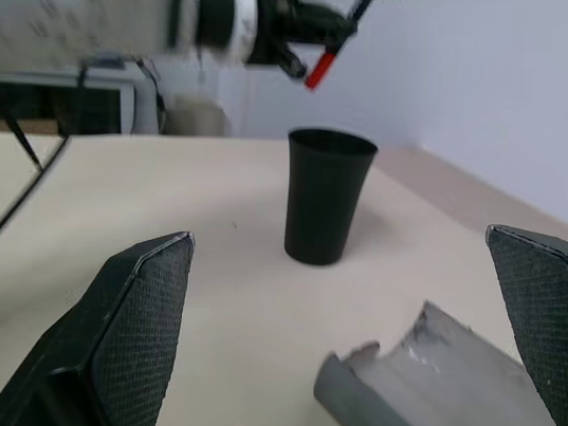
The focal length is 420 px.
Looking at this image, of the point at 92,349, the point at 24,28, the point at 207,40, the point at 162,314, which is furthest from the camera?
the point at 207,40

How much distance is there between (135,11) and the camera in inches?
9.50

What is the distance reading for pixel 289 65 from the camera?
0.315m

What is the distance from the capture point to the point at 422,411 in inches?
10.23

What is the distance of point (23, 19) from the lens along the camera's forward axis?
205mm

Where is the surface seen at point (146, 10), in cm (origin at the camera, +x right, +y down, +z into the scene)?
(-7.9, -11.7, 24.5)

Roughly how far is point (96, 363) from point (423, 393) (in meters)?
0.268

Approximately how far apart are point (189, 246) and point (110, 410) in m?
0.045

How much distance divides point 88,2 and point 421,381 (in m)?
0.307

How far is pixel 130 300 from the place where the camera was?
0.067 meters

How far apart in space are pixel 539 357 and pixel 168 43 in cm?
26.4

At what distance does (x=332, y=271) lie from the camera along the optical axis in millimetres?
400

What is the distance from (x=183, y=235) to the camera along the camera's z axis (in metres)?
0.097

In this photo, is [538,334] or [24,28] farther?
[24,28]

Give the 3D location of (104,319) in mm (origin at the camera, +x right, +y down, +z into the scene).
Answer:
(-26, 16, 62)

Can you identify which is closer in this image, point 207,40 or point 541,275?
point 541,275

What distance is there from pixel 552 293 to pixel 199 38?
26.6 cm

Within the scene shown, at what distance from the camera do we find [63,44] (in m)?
0.224

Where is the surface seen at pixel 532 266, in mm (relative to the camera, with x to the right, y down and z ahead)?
(49, 11, 81)

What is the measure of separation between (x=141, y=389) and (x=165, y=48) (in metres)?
0.246

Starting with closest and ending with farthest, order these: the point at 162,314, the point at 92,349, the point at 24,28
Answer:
the point at 92,349
the point at 162,314
the point at 24,28

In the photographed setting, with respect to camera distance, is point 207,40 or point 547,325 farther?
point 207,40

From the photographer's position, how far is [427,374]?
0.291 meters
